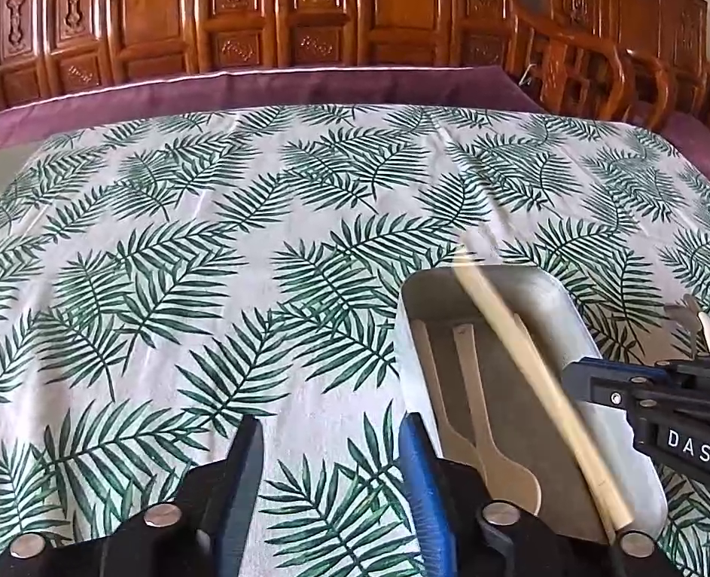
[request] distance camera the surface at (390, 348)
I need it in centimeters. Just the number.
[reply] 33
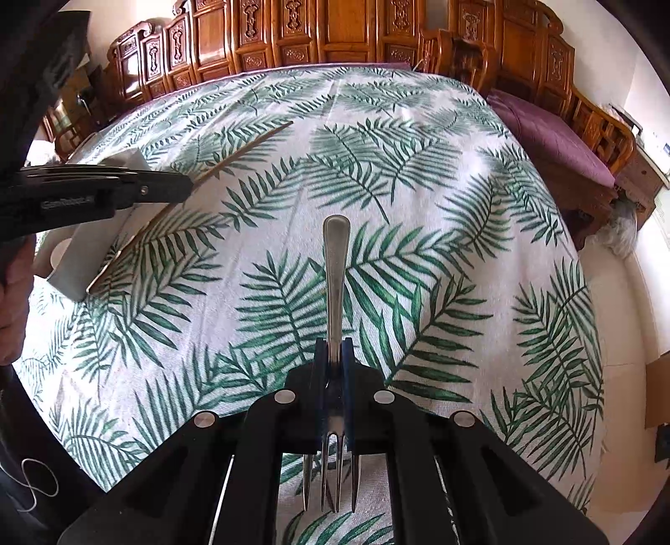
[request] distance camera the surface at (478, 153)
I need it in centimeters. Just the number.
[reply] 26
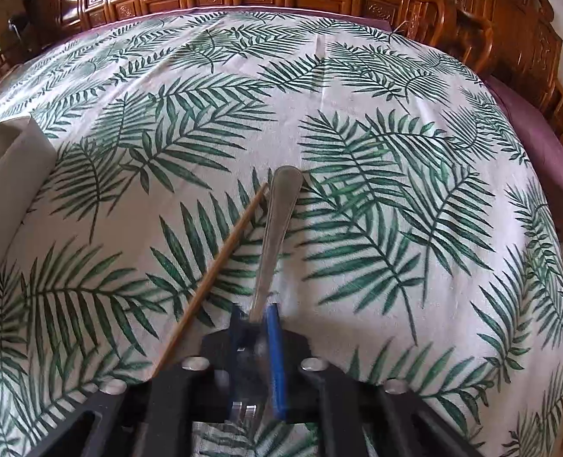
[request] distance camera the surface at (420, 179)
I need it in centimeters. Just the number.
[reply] 18
